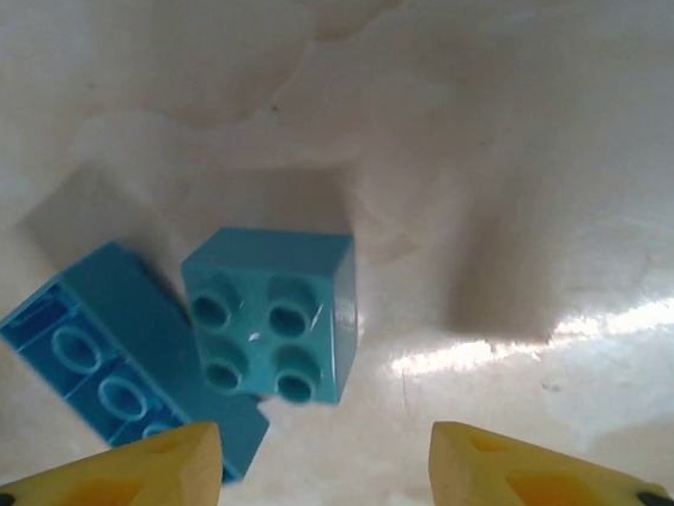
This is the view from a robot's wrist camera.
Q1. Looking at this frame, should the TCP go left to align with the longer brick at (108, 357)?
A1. yes

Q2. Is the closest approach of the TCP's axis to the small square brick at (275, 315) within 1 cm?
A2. no

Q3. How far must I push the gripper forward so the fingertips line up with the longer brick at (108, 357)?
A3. 2.2 cm forward.

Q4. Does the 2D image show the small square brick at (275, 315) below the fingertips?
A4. No.

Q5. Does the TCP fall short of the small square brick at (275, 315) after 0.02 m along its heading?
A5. no

